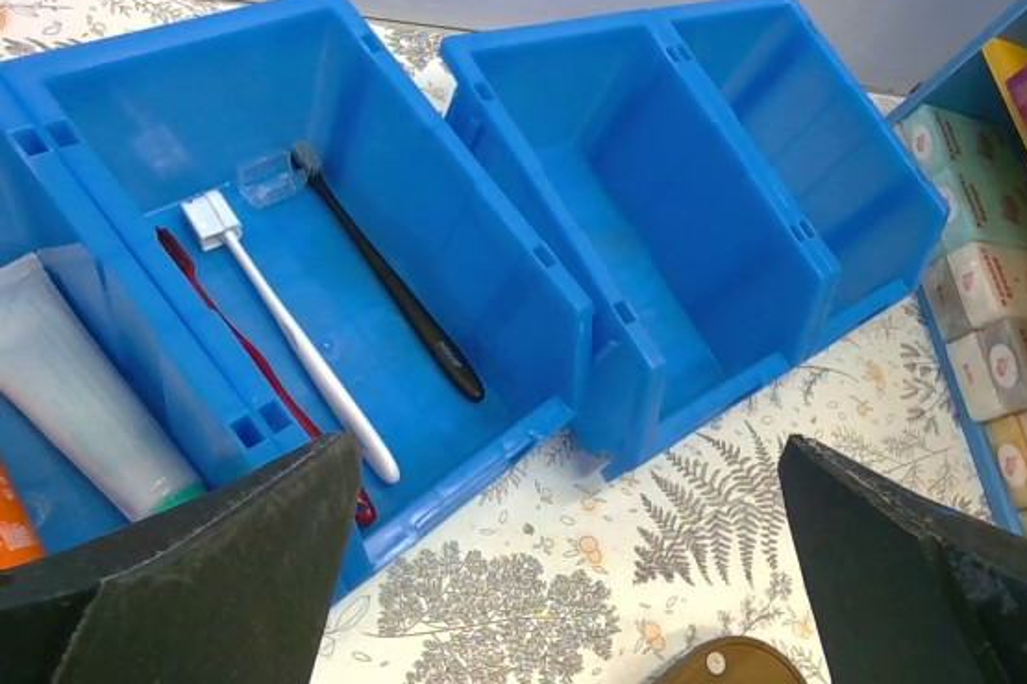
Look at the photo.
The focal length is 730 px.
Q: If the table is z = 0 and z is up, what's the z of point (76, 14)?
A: 0.0 centimetres
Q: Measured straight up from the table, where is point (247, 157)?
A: 2.6 centimetres
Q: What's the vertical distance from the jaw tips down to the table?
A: 24.7 centimetres
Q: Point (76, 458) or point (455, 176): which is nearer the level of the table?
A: point (76, 458)
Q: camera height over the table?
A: 37.7 centimetres
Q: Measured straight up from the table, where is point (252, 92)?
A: 7.2 centimetres
